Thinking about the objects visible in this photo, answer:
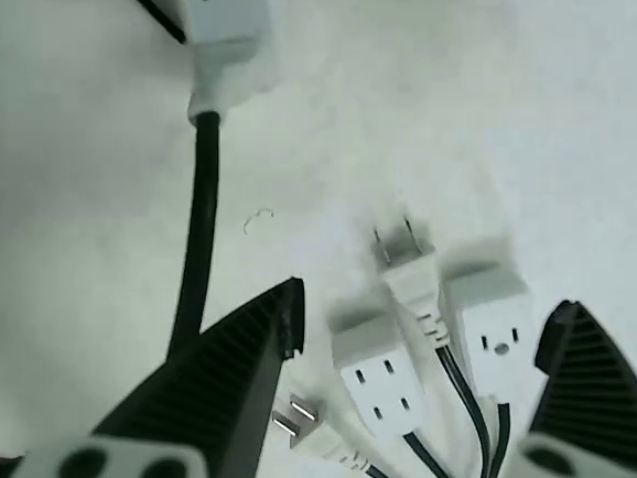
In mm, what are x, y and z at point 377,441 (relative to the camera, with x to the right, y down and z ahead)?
(27, 94, 231)

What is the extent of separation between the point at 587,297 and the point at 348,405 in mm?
112

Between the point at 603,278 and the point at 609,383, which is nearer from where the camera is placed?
the point at 609,383

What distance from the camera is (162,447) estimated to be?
7.7cm

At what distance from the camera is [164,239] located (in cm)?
19.5

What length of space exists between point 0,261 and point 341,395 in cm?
14.9

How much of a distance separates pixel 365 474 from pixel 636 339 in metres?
0.137

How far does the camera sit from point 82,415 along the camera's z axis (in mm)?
226

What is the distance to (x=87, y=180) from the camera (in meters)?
0.186

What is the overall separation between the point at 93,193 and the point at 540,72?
6.58 inches

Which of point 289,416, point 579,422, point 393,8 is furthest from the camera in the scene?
point 289,416

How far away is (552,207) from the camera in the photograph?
189 millimetres

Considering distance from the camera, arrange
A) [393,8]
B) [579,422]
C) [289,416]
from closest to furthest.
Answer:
[579,422] → [393,8] → [289,416]

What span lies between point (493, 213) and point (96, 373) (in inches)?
7.03

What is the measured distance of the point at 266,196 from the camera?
0.188 metres

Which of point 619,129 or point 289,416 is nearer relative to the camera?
point 619,129

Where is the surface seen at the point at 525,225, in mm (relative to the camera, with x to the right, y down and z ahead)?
(81, -5, 192)

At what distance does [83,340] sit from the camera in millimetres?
213

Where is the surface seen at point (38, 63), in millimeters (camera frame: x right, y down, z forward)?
(-95, -60, 172)

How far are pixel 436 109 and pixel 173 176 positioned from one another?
9.9cm

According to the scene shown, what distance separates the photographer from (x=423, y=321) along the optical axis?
19.8cm

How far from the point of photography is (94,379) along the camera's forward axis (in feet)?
0.719

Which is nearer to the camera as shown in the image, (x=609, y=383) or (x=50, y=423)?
(x=609, y=383)
